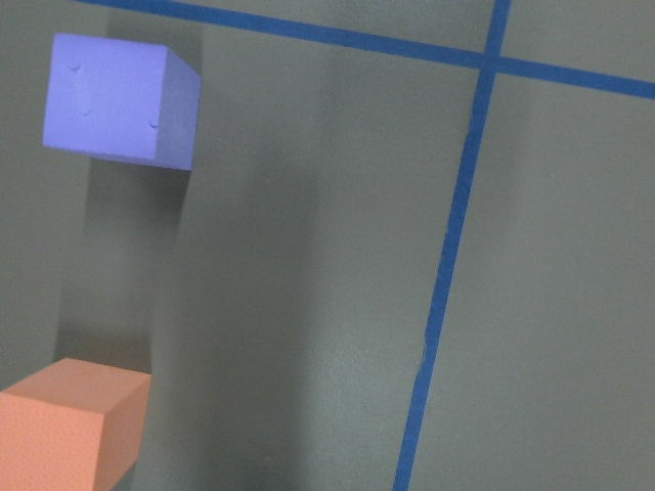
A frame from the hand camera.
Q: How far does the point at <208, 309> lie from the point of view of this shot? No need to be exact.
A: 31 centimetres
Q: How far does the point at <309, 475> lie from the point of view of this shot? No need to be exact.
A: 31 centimetres
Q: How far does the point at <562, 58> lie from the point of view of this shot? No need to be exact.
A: 29 centimetres
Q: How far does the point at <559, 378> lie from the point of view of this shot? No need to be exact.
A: 31 centimetres
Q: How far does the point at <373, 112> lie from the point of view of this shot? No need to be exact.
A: 29 centimetres
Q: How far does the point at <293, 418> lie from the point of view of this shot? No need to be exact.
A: 31 centimetres
